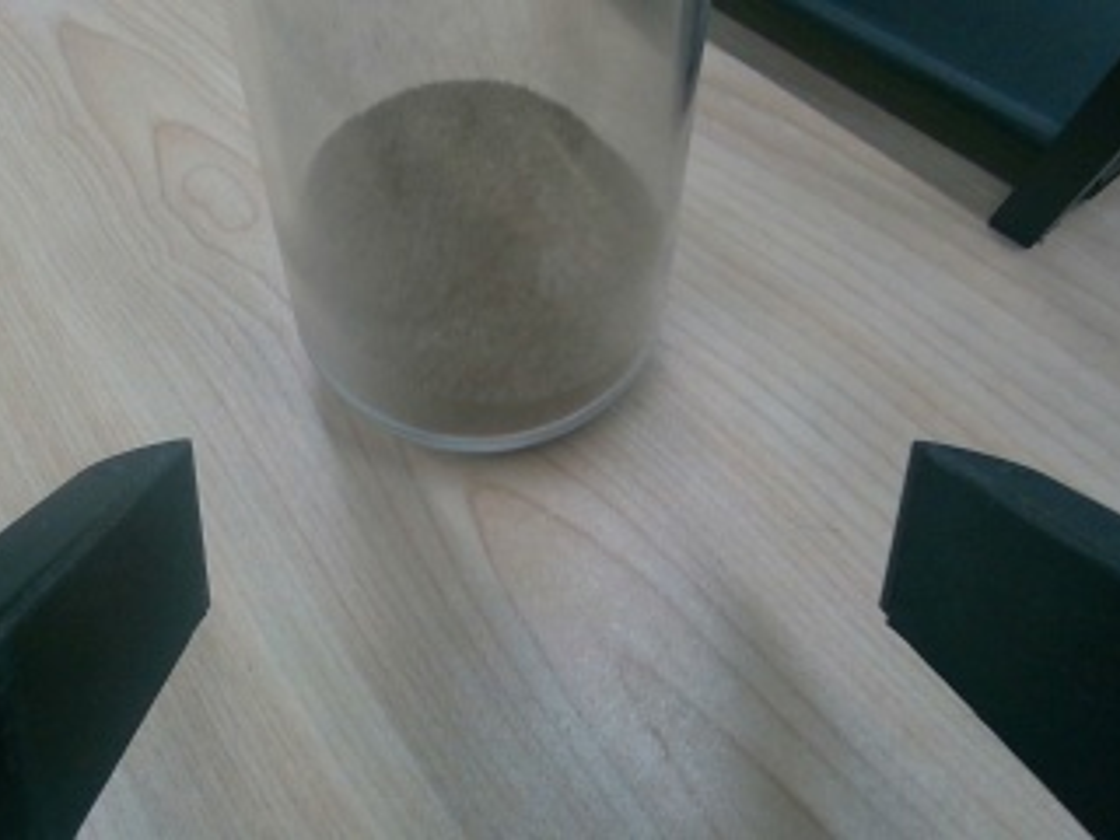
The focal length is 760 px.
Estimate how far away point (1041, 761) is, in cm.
6.5
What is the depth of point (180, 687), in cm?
10.3
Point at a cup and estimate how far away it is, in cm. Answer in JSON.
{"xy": [474, 127], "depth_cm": 7.6}
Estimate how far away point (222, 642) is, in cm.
10.6
